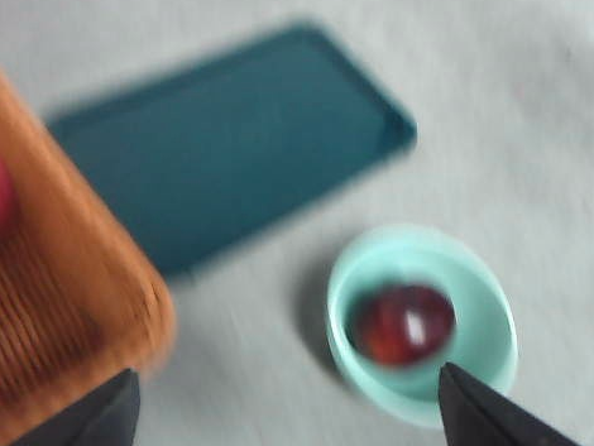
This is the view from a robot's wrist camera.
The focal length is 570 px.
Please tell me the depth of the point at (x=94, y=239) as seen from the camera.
It's about 12.5 inches away.
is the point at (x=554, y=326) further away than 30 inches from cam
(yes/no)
no
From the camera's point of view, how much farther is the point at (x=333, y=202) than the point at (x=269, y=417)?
3.6 inches.
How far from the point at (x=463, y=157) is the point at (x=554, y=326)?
Straight line: 6.2 inches.
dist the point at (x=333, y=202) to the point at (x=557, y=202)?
Roughly 8.1 inches in a straight line.
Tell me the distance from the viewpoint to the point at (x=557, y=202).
19.6 inches.
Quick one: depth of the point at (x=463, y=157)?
The depth is 19.6 inches.
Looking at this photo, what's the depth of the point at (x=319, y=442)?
Estimated at 13.7 inches.
